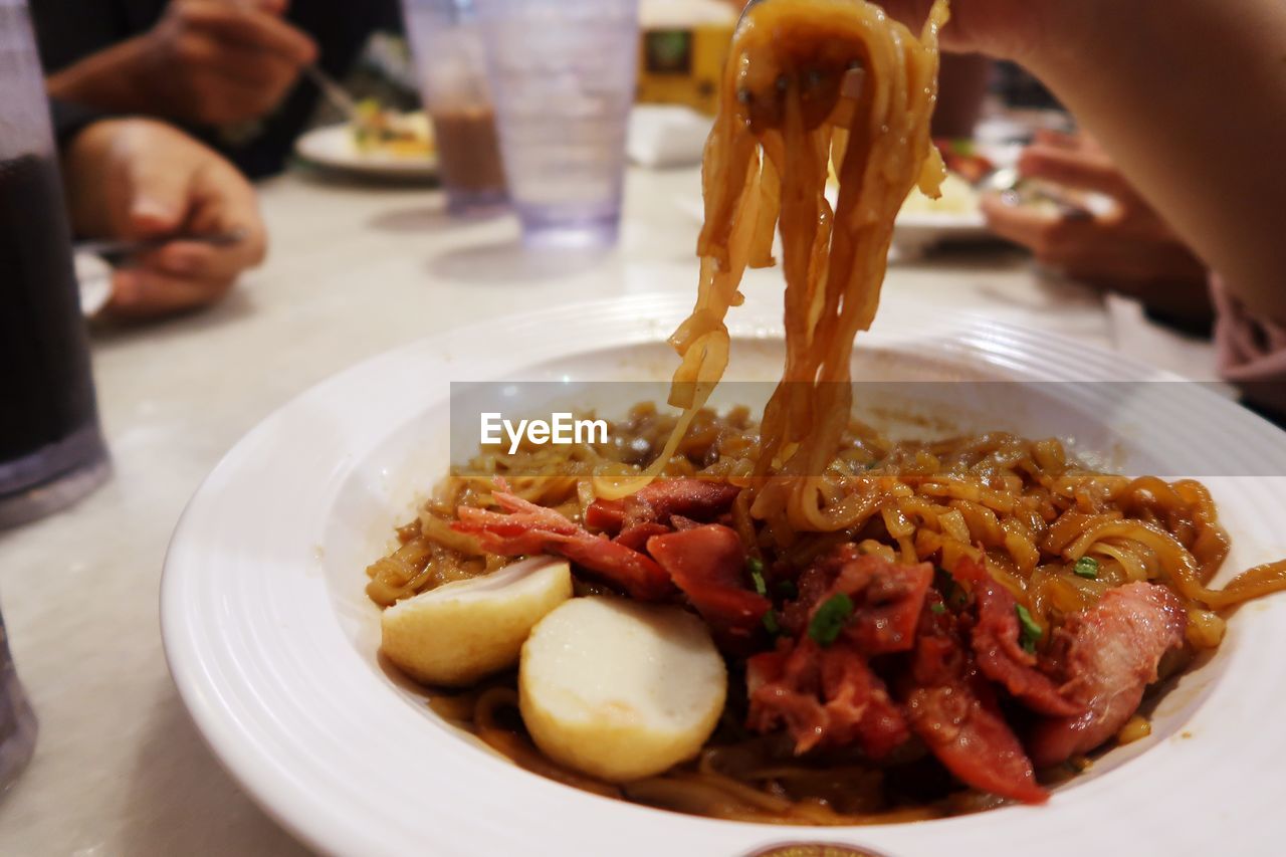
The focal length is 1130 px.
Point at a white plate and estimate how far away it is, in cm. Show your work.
Position in the image: (361, 161)
Endpoints: (296, 141), (436, 174)
Apparent size = √((436 − 296)² + (174 − 141)²) = 144 px
Actual size ≈ 12.7 cm
Depth = focal length × actual size ÷ apparent size = 1130 × 12.7 ÷ 144 = 99.7 cm
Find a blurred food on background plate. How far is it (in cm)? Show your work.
Position in the image: (391, 130)
Endpoints: (353, 122), (432, 141)
Apparent size = √((432 − 353)² + (141 − 122)²) = 81 px
Actual size ≈ 7.7 cm
Depth = focal length × actual size ÷ apparent size = 1130 × 7.7 ÷ 81 = 107.4 cm
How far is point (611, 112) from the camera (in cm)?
76.6
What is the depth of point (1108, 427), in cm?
49.7
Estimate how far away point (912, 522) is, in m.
0.43
